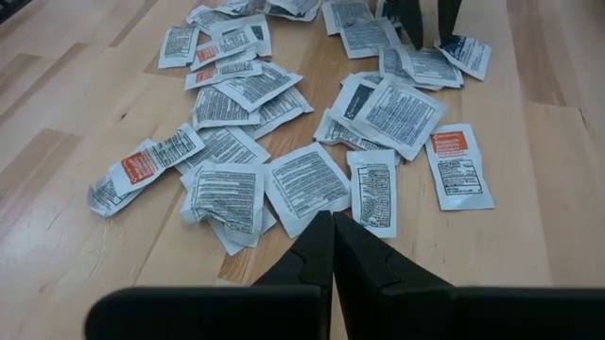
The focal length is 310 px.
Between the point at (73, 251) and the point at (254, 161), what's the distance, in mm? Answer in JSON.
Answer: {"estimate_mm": 119}
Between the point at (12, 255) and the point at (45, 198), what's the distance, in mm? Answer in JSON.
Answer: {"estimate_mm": 37}
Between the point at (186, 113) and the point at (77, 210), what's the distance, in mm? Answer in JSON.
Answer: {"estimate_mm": 97}
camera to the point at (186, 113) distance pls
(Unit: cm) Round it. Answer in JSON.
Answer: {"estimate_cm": 23}
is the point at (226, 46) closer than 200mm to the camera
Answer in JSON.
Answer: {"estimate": false}
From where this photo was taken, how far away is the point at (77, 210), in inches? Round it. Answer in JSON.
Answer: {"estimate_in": 8}
